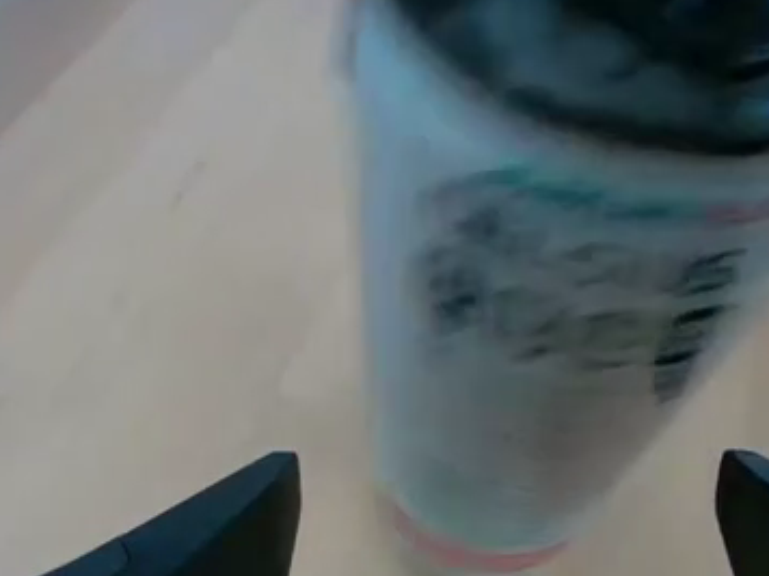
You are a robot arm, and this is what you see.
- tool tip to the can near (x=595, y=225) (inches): 2.0
